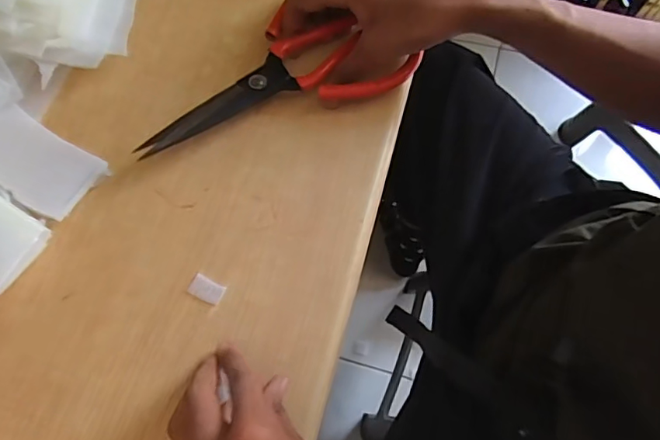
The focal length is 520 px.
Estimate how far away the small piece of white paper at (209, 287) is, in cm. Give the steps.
Edge pixels: (191, 282), (222, 299)
Physical size ≈ 2.4 cm
Size in pixels = √((222 − 191)² + (299 − 282)²) = 35 px
Distance from the camera = focal length × physical size / size in pixels = 520 × 2.4 / 35 = 35.7 cm
